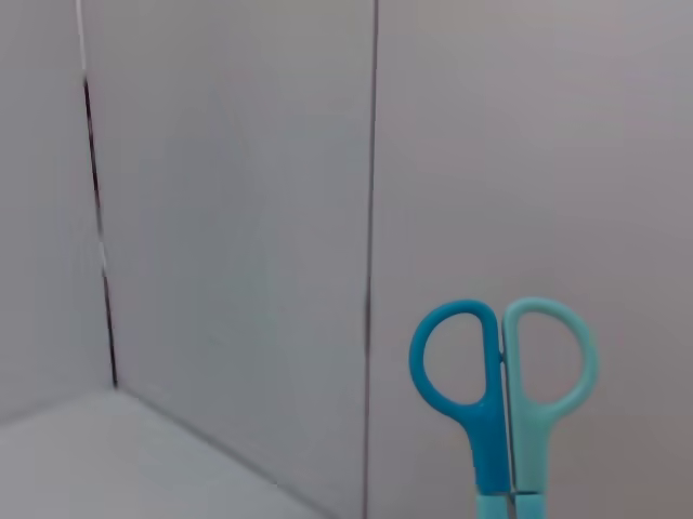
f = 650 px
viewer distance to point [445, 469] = 19.2 inches
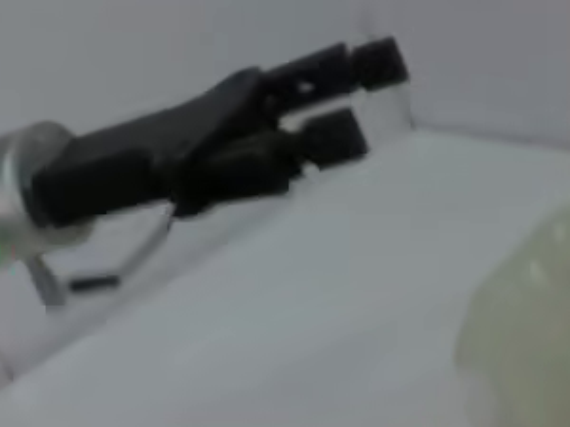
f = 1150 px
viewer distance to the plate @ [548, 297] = 22.9 inches
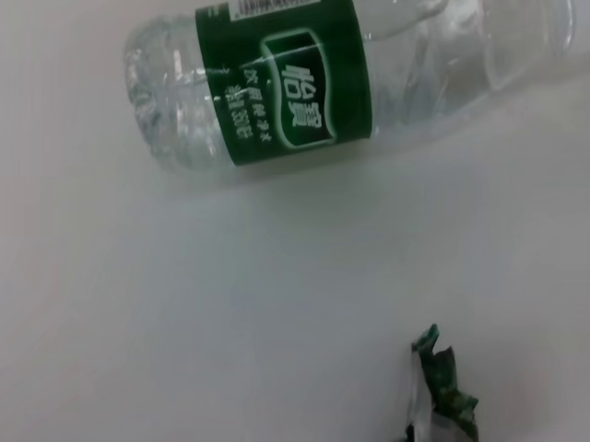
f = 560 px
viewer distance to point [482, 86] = 8.0 inches
